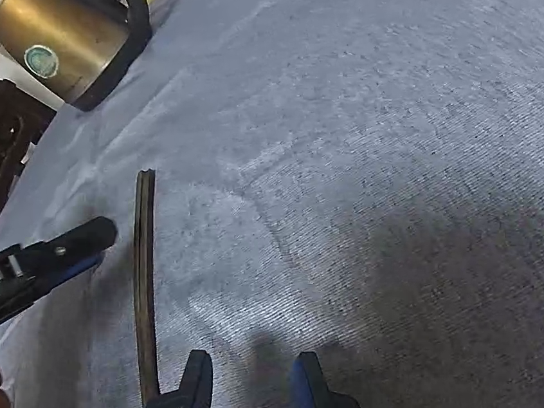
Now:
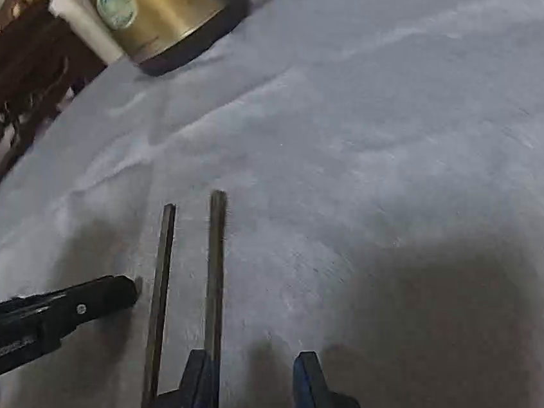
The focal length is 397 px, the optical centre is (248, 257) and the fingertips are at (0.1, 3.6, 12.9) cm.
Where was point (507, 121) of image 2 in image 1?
[354, 58]
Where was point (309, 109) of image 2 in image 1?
[196, 95]
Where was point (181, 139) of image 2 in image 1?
[111, 152]
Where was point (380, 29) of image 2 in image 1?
[246, 11]
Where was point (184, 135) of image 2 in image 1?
[112, 147]
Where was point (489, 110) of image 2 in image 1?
[338, 53]
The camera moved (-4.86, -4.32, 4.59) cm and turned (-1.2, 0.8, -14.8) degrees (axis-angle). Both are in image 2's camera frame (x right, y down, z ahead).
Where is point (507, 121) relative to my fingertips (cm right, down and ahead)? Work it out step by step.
Same point in image 1: (354, 58)
Lens distortion: too large to triangulate
Depth ≈ 15.2 cm
Right of the camera ≈ 12.4 cm
Down from the camera ≈ -6.5 cm
Offset = (right, down, depth) - fingertips = (12.4, -6.5, 15.2) - (0.1, 3.6, 12.9) = (12.3, -10.1, 2.3) cm
Would the fingertips close on that exact spot? no
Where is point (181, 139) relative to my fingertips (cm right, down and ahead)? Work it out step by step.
Same point in image 1: (111, 152)
Lens distortion: too large to triangulate
Depth ≈ 29.3 cm
Right of the camera ≈ -5.1 cm
Down from the camera ≈ -9.1 cm
Offset = (right, down, depth) - fingertips = (-5.1, -9.1, 29.3) - (0.1, 3.6, 12.9) = (-5.2, -12.7, 16.4) cm
Would the fingertips close on that exact spot? no
